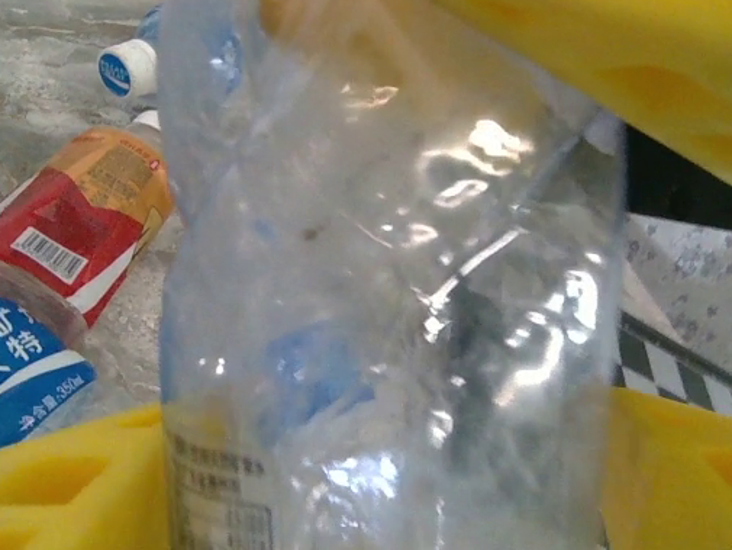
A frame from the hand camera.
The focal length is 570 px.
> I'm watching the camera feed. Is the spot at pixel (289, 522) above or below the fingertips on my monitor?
below
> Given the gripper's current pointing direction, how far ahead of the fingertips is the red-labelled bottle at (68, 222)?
~0.131 m
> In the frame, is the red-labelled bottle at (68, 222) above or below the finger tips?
above
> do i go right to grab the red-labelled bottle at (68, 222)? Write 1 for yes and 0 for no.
0
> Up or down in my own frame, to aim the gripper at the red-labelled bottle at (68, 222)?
down
